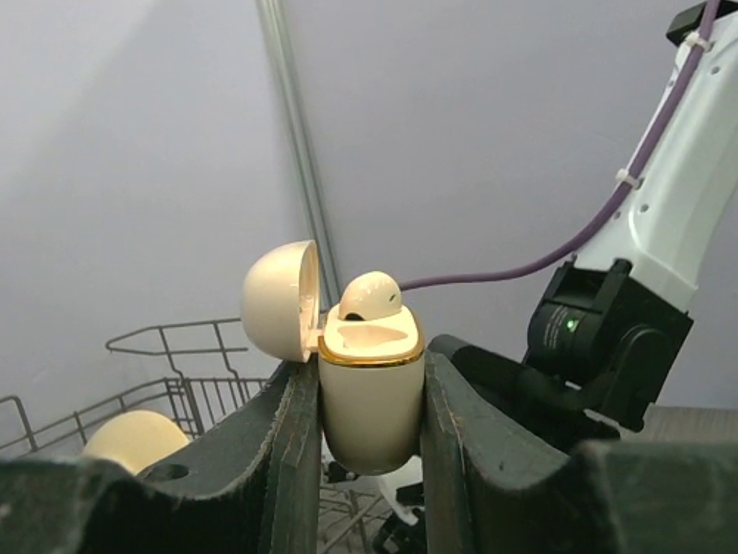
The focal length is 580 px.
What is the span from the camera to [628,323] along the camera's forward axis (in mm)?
311

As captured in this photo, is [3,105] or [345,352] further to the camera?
[3,105]

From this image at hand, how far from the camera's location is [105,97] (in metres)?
0.792

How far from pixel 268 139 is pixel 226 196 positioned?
0.475ft

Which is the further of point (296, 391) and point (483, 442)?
point (296, 391)

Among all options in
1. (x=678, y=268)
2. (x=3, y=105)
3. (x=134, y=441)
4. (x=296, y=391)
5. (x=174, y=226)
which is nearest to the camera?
(x=296, y=391)

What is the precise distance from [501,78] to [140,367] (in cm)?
64.5

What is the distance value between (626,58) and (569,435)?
576 millimetres

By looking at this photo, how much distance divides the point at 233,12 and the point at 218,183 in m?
0.291

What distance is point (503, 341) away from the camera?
0.899 metres

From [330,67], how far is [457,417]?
0.963 m

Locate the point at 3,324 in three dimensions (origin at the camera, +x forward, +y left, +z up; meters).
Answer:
(0.681, 0.426, -0.056)

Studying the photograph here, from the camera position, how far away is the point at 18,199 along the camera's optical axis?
0.702 meters

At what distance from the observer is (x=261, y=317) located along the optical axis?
0.115 m

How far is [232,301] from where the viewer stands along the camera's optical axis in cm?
93.1

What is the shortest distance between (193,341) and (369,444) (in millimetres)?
803

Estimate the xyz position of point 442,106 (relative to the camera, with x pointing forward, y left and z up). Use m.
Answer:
(0.874, -0.111, 0.256)

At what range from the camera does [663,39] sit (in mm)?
684

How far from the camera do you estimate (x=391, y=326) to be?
4.72 inches

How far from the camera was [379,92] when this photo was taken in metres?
0.933

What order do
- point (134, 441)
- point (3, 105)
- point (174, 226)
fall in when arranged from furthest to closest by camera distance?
point (174, 226) → point (3, 105) → point (134, 441)

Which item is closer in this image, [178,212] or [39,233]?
[39,233]

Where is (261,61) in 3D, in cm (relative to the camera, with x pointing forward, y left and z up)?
(100.8, 18.5, 37.1)
